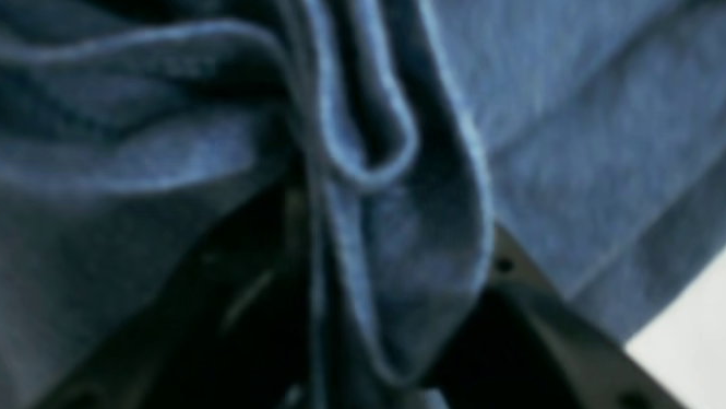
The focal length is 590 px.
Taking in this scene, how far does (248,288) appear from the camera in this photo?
0.260 ft

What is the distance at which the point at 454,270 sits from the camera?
0.09m

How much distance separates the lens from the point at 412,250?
9.1 centimetres

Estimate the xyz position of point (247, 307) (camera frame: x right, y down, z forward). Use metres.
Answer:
(-0.015, 0.013, 0.078)

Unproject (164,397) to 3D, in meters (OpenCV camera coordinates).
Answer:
(-0.021, 0.021, 0.063)

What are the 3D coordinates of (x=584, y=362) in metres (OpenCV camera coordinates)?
(0.025, 0.018, 0.068)

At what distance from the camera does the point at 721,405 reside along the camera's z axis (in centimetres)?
21.0

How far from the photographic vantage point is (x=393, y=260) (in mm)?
91

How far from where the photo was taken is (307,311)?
9.1cm

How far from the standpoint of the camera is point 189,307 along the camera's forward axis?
0.247ft

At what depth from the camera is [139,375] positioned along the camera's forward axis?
2.55 inches

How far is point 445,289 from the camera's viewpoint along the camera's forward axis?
3.39 inches
